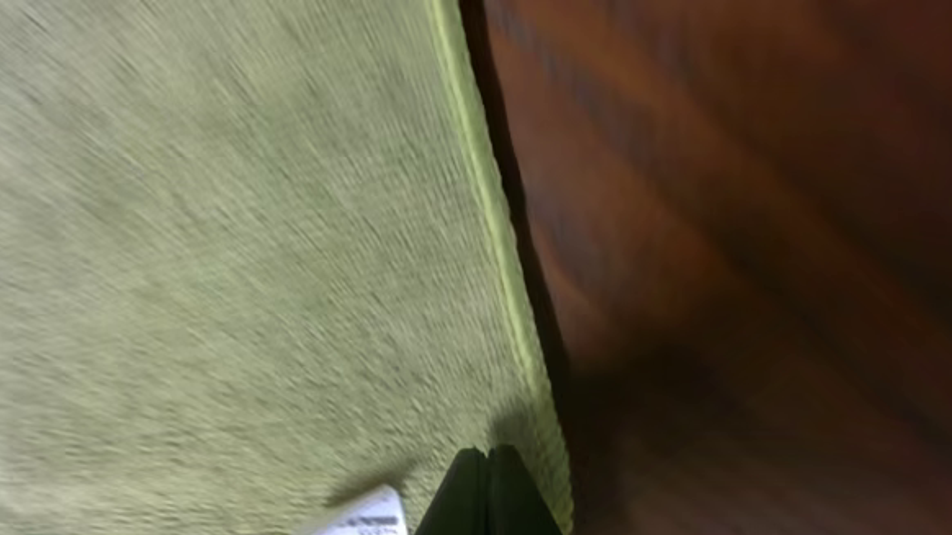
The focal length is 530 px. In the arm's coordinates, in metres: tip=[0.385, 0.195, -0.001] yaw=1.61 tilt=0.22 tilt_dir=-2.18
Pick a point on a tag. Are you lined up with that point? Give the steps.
Tag: pixel (362, 534)
Where the gripper would land: (488, 453)
Error right in the image ≈ -0.029 m
Error up in the image ≈ -0.026 m
Image right, in the arm's axes = (cos(yaw), sin(yaw)) = (cos(1.61), sin(1.61)) = (-0.039, 0.999)
Image up, in the arm's axes = (-sin(yaw), cos(yaw)) = (-0.999, -0.039)
Move = error right · image right + error up · image up = -0.029 · (-0.039, 0.999) + (-0.026) · (-0.999, -0.039) = (0.027, -0.028) m
Target = tip + move = (0.385, 0.195) + (0.027, -0.028) = (0.412, 0.167) m
Length of the move = √(0.027² + (-0.028)²) = 0.039 m
Lined up (within 0.02 m)? 0.039 ≥ 0.02, so no
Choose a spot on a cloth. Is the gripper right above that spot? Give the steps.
Cloth: pixel (249, 342)
Where the gripper would land: (488, 453)
Error right in the image ≈ -0.050 m
Error up in the image ≈ 0.019 m
Image right, in the arm's axes = (cos(yaw), sin(yaw)) = (cos(1.61), sin(1.61)) = (-0.039, 0.999)
Image up, in the arm's axes = (-sin(yaw), cos(yaw)) = (-0.999, -0.039)
Move = error right · image right + error up · image up = -0.050 · (-0.039, 0.999) + 0.019 · (-0.999, -0.039) = (-0.017, -0.051) m
Target = tip + move = (0.385, 0.195) + (-0.017, -0.051) = (0.368, 0.144) m
Length of the move = √((-0.017)² + (-0.051)²) = 0.054 m
Lined up (within 0.02 m)? 0.054 ≥ 0.02, so no
